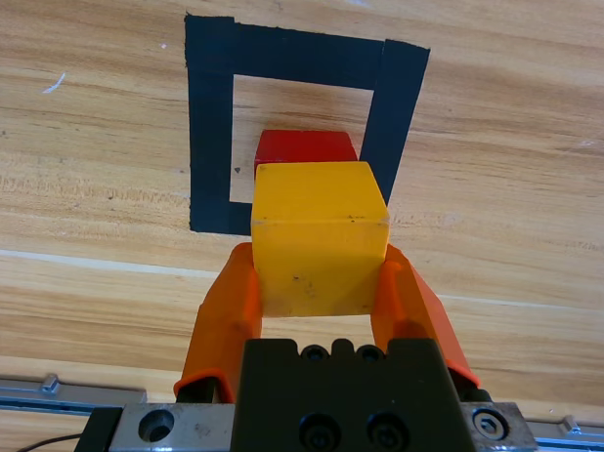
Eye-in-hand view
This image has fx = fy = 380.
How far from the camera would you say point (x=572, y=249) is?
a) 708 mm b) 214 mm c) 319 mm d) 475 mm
b) 214 mm

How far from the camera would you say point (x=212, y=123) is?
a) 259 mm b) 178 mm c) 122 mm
b) 178 mm

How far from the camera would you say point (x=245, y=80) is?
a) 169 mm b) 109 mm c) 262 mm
a) 169 mm

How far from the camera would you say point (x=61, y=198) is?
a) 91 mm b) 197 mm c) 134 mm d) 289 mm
b) 197 mm

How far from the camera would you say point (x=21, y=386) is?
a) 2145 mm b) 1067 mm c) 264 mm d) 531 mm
c) 264 mm

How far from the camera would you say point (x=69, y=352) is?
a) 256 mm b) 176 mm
a) 256 mm

